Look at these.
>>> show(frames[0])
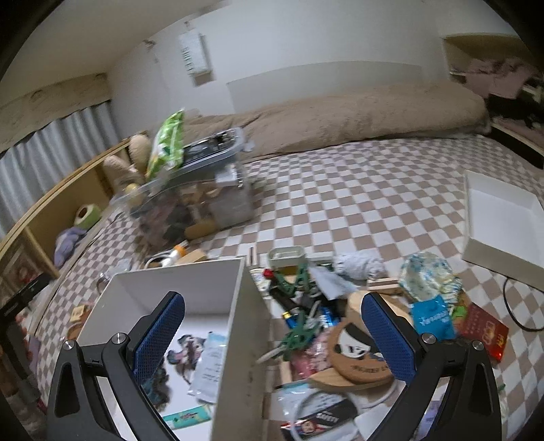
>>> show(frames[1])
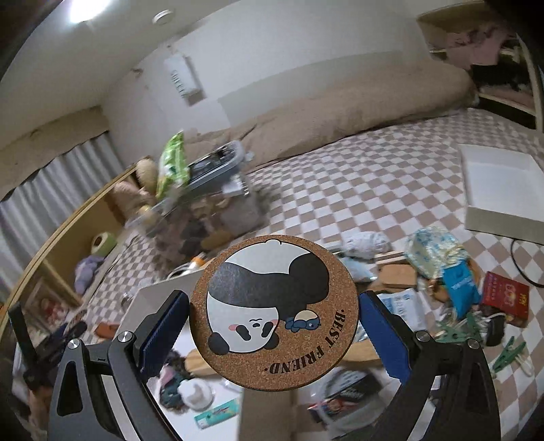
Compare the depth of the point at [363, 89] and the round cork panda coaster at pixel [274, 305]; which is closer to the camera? the round cork panda coaster at pixel [274, 305]
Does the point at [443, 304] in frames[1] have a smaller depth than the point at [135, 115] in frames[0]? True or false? true
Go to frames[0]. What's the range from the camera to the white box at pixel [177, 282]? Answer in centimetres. 27.9 cm
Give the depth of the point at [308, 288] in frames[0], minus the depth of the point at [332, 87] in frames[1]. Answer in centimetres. -63.9 cm
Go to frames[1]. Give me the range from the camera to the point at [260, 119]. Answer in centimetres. 95.7 cm
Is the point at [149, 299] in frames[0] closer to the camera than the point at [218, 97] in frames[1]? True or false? true
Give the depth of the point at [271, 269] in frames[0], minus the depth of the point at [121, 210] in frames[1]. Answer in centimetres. -76.7 cm
